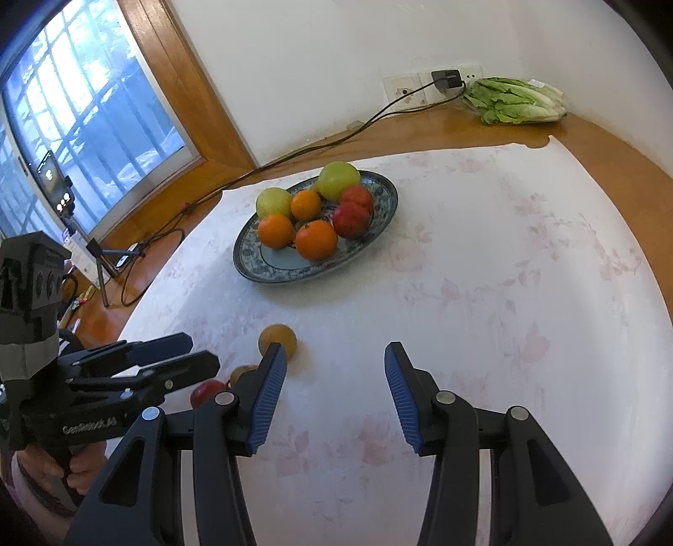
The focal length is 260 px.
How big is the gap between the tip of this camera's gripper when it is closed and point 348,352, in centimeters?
3.3

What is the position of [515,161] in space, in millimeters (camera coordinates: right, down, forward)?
(208, -141, 230)

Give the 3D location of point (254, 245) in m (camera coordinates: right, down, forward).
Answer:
(-0.091, -0.038, 0.268)

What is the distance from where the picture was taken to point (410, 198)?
24.5 centimetres

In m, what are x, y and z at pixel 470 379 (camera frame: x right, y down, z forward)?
(0.072, 0.054, 0.121)

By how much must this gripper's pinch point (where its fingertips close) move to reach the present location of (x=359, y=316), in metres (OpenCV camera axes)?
(0.013, -0.013, 0.047)

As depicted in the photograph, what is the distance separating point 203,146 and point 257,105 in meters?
0.145

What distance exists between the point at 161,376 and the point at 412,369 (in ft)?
0.422

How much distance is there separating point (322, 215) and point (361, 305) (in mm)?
127

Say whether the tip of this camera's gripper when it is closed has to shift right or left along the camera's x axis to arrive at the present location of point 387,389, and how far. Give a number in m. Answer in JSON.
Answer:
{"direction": "right", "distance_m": 0.026}

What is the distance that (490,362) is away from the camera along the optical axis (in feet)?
0.401

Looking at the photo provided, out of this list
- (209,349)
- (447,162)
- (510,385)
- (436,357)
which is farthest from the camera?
(447,162)

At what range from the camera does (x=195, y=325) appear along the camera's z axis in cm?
23.0

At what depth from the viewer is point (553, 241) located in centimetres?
14.9

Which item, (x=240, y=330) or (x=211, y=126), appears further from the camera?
(x=211, y=126)

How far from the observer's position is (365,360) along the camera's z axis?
152mm

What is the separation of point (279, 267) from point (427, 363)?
15.3cm

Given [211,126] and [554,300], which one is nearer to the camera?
[554,300]

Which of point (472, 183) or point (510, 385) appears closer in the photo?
point (510, 385)

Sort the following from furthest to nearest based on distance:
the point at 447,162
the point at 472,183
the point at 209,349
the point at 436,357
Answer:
the point at 447,162
the point at 472,183
the point at 209,349
the point at 436,357

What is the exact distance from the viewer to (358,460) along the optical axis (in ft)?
0.373

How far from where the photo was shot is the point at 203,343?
0.208m

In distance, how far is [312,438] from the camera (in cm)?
12.9

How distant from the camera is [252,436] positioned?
64mm

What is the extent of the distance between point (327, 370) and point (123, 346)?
0.164m

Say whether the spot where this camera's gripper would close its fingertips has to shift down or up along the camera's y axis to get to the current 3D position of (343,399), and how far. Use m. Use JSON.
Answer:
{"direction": "down", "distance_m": 0.033}

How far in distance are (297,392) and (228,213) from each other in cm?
32.9
